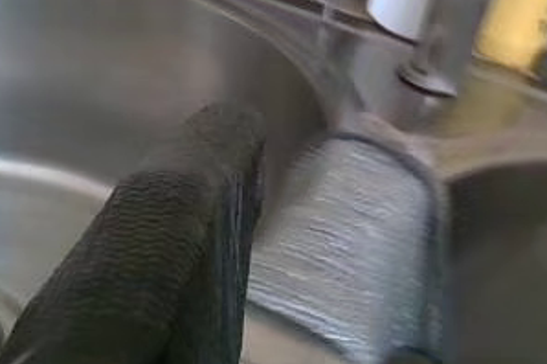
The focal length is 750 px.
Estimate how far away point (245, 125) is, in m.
0.092
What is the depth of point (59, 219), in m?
0.491
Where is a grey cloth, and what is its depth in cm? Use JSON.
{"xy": [346, 239], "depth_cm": 26.1}
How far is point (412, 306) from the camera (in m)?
0.281
